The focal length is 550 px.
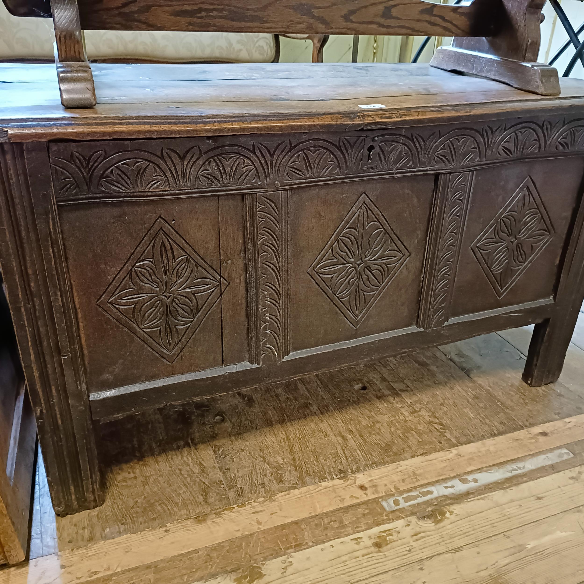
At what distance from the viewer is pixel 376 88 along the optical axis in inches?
48.1

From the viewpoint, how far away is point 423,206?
1.19 m

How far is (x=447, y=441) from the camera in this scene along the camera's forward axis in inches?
53.1

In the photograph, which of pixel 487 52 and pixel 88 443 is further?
pixel 487 52

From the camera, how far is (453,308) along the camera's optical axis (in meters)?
1.35

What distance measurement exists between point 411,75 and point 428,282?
552 mm

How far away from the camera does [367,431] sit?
138 cm

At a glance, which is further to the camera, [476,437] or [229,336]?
[476,437]

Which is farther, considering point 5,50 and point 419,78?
point 5,50

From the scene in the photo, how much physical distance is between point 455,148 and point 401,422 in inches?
27.4

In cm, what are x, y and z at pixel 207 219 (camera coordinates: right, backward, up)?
(-16, -101, 13)

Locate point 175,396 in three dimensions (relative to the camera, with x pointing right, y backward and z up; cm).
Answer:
(-24, -114, -22)

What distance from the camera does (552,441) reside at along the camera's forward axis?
4.42 feet

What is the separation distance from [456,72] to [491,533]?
114 cm

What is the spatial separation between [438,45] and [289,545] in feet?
8.60

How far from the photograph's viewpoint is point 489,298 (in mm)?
1387

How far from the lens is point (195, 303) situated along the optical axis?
108 cm

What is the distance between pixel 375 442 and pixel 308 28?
963mm

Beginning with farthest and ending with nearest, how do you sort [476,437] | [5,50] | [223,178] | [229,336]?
[5,50]
[476,437]
[229,336]
[223,178]

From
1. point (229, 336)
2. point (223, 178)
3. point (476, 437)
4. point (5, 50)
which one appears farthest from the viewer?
point (5, 50)

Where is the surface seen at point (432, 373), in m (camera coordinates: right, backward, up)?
(0.41, -1.61, -0.24)

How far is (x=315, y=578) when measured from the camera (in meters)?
1.01

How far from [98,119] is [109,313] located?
35cm
